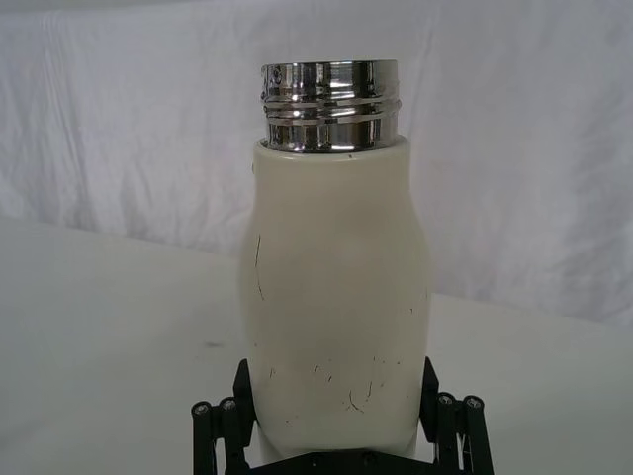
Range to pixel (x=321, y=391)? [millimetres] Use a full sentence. From the viewpoint of this photo, pixel (x=321, y=391) is 131 millimetres away.
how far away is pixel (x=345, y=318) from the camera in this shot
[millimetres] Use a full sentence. From where the picture was taken, pixel (x=345, y=318) is about 119 millimetres away.
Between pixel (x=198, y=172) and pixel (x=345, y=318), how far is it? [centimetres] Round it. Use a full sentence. From pixel (x=345, y=318) to pixel (x=198, y=172) it is 49 centimetres.
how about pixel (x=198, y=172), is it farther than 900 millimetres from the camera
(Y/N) N
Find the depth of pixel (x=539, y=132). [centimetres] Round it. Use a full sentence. Measured from the camera, pixel (x=539, y=132) is 40 centimetres away.
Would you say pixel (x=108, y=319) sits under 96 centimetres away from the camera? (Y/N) Y
